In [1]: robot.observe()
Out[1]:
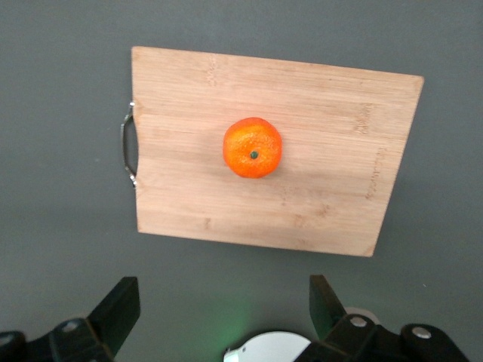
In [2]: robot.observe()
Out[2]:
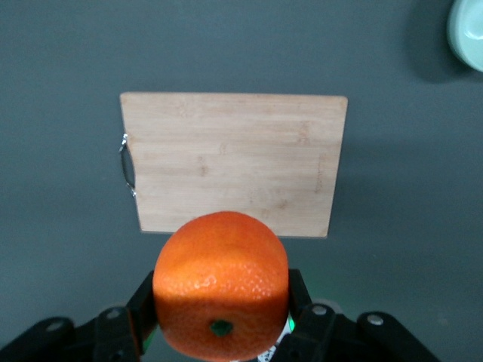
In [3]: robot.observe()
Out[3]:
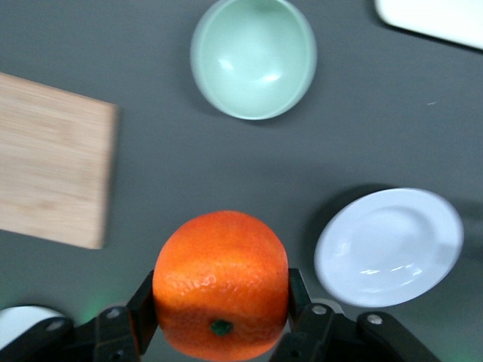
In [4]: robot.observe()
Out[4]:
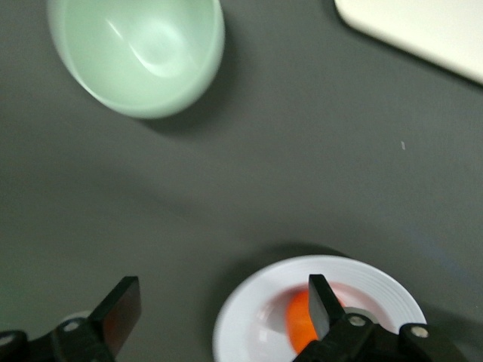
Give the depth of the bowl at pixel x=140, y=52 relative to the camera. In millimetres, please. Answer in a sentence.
The z-distance from the camera to the bowl at pixel x=140, y=52 is 278 mm.
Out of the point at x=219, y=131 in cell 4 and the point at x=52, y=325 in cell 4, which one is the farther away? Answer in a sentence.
Between the point at x=219, y=131 in cell 4 and the point at x=52, y=325 in cell 4, the more distant from the lens is the point at x=52, y=325 in cell 4.
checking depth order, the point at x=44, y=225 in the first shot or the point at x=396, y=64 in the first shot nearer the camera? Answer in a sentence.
Out of the point at x=44, y=225 in the first shot and the point at x=396, y=64 in the first shot, closest to the camera is the point at x=396, y=64 in the first shot.
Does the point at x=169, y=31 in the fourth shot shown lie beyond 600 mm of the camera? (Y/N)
N
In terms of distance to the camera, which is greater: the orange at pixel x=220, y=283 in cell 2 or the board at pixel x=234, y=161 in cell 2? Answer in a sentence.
Measured from the camera, the farther of the orange at pixel x=220, y=283 in cell 2 and the board at pixel x=234, y=161 in cell 2 is the board.
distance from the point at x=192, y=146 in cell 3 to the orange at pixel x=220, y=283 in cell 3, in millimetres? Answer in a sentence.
The actual distance between the point at x=192, y=146 in cell 3 and the orange at pixel x=220, y=283 in cell 3 is close to 326 mm.
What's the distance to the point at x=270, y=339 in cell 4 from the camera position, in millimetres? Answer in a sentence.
The depth of the point at x=270, y=339 in cell 4 is 329 mm.
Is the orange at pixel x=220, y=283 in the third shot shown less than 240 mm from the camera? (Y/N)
Y
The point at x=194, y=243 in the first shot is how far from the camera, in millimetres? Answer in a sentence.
The distance from the camera to the point at x=194, y=243 in the first shot is 421 mm.
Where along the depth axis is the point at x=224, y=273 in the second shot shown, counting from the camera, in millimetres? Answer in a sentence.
Looking through the camera, the point at x=224, y=273 in the second shot shown is about 116 mm away.
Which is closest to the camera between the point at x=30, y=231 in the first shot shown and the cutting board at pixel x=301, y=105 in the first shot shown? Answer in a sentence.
Of the point at x=30, y=231 in the first shot shown and the cutting board at pixel x=301, y=105 in the first shot shown, the one in front from the camera's view is the cutting board at pixel x=301, y=105 in the first shot shown.
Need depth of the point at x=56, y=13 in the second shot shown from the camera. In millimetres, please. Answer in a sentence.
Relative to the camera, the point at x=56, y=13 in the second shot shown sits at a depth of 397 mm.
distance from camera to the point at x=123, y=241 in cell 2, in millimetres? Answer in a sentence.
The depth of the point at x=123, y=241 in cell 2 is 545 mm.
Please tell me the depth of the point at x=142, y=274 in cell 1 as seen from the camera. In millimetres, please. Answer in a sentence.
The distance between the lens and the point at x=142, y=274 in cell 1 is 444 mm.
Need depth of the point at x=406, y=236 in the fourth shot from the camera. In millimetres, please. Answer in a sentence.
Seen from the camera, the point at x=406, y=236 in the fourth shot lies at a depth of 306 mm.
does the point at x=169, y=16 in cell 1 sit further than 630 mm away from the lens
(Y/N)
N
